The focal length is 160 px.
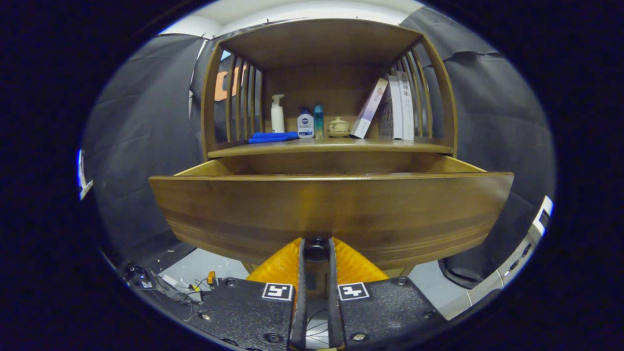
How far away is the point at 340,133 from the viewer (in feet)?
1.73

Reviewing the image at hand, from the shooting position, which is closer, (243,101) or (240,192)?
(240,192)

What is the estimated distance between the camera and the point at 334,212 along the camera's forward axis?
0.431 ft

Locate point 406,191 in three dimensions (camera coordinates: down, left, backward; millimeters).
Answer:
(15, -79, -119)

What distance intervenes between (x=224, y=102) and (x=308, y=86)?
0.70 metres

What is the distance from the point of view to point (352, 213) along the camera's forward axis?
130mm

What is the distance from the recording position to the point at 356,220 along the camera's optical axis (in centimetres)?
13.1

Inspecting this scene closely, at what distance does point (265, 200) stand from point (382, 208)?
10.2cm

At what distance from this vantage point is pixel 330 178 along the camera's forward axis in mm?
125

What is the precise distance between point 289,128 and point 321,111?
15.5 cm

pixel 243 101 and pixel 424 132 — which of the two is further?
pixel 243 101

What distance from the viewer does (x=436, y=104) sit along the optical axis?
0.72 metres

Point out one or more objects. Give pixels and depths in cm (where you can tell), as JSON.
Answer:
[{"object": "countertop", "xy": [330, 147], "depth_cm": 28.6}, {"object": "dark knob", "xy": [316, 246]}]

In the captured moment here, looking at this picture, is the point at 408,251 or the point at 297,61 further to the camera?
the point at 297,61

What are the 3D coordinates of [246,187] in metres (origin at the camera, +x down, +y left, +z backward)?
(0.012, 0.058, -0.135)

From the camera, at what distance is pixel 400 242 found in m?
0.13

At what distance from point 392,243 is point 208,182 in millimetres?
199

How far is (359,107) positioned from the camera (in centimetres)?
55.6
